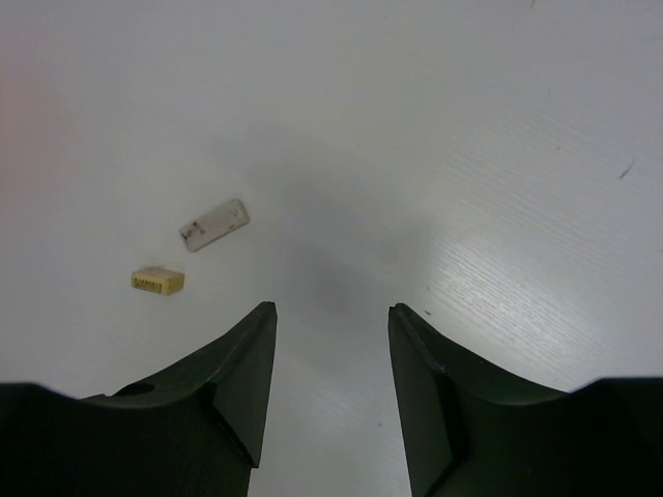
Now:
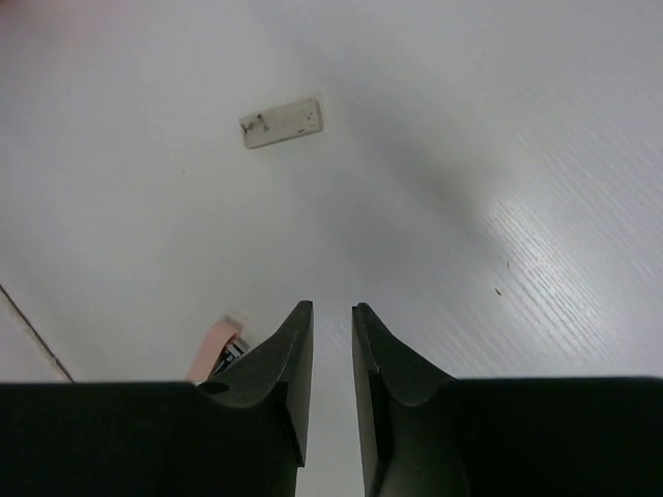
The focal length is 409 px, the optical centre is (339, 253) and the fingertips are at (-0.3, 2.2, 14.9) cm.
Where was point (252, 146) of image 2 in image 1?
[194, 249]
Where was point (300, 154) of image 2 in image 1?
[236, 245]
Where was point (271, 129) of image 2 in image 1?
[207, 232]
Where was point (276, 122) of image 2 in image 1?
[209, 225]
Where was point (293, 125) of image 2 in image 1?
[224, 223]
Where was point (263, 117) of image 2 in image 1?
[198, 223]
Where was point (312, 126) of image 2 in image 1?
[240, 220]
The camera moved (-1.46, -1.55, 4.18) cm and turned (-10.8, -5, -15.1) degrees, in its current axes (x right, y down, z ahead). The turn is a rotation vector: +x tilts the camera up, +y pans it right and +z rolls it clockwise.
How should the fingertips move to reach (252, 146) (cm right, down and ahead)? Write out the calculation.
In image 1: (194, 249)
Lens distortion: small
Without the rotation = (194, 249) rotated by (10.8, 5, 15.1) degrees = (245, 139)
Disparity in x = 245 - 252 = -7 px, too small to triangulate
Estimated depth ≈ 27.2 cm
Right of the camera = (x - centre x) * depth / focal length = (252 - 339) * 27.2 / 409 = -5.8 cm
Down from the camera = (y - centre y) * depth / focal length = (146 - 253) * 27.2 / 409 = -7.1 cm
Offset = (right, down, depth) - fingertips = (-5.8, -7.1, 27.2) - (-0.3, 2.2, 14.9) = (-5.5, -9.3, 12.3) cm
If I closed now, would that point be between the fingertips? no
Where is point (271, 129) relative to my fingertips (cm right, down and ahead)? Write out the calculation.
In image 1: (207, 232)
Lens distortion: small
Without the rotation = (207, 232) rotated by (10.8, 5, 15.1) degrees = (261, 125)
Disparity in x = 261 - 271 = -10 px
Pixels from centre = 261 - 339 = -78 px
Depth = (focal length * move right - pixels from centre * move ahead) / disparity = (409 * (-1.46) - (-78) * 4.18) / (-10) = (-597.14 - (-326.04)) / (-10) = -271.1 / (-10) = 27.1 cm
Right of the camera = (x - centre x) * depth / focal length = (271 - 339) * 27.1 / 409 = -4.5 cm
Down from the camera = (y - centre y) * depth / focal length = (129 - 253) * 27.1 / 409 = -8.2 cm
Offset = (right, down, depth) - fingertips = (-4.5, -8.2, 27.1) - (-0.3, 2.2, 14.9) = (-4.2, -10.4, 12.2) cm
If I closed now, would that point be between the fingertips? no
